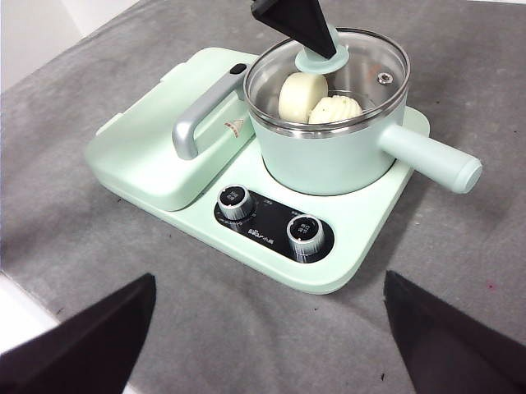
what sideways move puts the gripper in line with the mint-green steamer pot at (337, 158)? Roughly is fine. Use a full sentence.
To line the gripper up with the mint-green steamer pot at (337, 158), it needs to move 6 cm to the right.

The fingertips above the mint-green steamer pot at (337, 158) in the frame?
No.

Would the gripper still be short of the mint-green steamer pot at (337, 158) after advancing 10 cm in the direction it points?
yes

